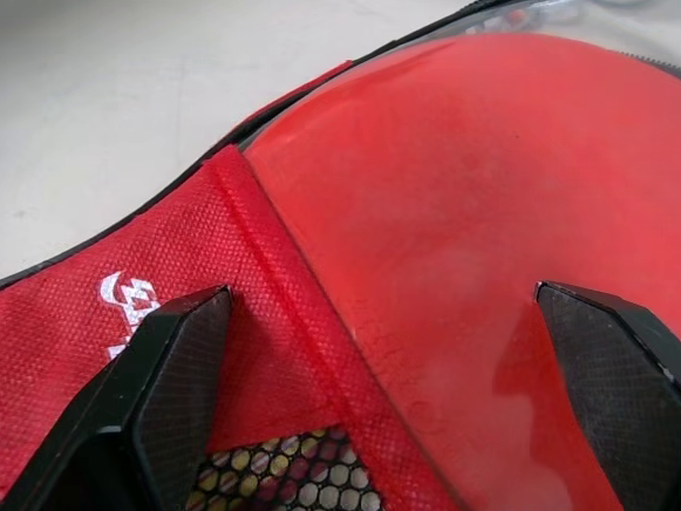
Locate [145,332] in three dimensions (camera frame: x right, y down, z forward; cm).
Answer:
(-3.1, 1.2, 7.4)

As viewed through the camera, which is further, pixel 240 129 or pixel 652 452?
pixel 240 129

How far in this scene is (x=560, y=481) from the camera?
89 millimetres

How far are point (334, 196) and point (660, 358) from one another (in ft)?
0.238

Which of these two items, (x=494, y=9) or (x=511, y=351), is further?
(x=494, y=9)

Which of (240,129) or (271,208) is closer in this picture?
(271,208)

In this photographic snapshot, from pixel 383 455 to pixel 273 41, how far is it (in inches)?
6.16

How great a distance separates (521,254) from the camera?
0.354 feet

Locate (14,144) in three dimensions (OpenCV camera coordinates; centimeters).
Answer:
(-10.9, -3.7, 15.3)

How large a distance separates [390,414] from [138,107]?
0.138m

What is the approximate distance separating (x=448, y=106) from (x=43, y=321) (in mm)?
112

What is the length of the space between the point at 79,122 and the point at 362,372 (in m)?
0.134

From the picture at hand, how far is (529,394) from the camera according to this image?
9.6 centimetres

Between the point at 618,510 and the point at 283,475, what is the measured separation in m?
0.065

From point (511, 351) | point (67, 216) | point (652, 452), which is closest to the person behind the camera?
point (652, 452)

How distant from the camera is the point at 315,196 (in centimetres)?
11.2

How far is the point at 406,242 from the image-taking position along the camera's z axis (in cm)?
10.8

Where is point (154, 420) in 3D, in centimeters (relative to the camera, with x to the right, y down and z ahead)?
(-2.6, 2.3, 6.4)

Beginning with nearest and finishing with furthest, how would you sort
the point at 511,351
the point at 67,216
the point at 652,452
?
1. the point at 652,452
2. the point at 511,351
3. the point at 67,216

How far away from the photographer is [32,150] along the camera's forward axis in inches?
6.01

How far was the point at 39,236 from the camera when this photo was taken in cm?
13.8

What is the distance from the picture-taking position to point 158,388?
66mm

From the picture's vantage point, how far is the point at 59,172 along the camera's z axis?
0.150m
